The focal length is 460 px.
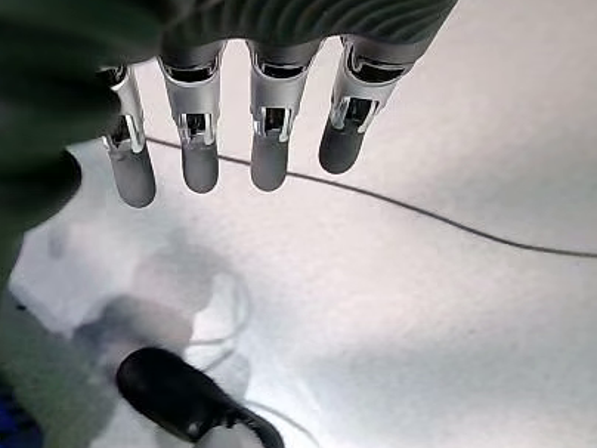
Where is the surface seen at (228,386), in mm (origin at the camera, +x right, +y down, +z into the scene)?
(-76, 180, 494)

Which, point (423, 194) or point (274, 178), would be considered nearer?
point (274, 178)

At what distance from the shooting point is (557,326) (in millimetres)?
593

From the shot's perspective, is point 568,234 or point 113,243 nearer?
point 113,243

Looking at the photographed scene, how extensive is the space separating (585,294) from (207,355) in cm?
45.4

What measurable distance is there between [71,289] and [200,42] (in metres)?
0.476

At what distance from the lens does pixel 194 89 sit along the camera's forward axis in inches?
5.35

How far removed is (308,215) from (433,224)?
152 millimetres

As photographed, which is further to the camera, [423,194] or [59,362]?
[423,194]

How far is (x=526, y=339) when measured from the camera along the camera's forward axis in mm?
581

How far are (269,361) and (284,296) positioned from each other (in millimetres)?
76

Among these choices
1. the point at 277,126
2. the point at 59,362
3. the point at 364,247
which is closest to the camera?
the point at 277,126

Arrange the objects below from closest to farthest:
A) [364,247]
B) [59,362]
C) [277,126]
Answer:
[277,126], [59,362], [364,247]

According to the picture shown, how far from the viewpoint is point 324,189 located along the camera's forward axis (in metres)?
0.577

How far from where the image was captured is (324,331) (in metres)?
0.532

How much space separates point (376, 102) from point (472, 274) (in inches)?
19.00

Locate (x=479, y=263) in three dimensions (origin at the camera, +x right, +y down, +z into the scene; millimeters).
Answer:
(211, 50, 593)

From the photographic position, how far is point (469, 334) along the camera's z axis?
568 millimetres

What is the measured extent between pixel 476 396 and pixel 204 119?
51.2cm

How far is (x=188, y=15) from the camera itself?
65 millimetres

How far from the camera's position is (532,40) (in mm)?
710

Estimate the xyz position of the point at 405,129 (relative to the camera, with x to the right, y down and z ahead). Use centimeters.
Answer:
(12.8, -11.3, 62.6)

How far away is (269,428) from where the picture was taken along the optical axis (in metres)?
0.482
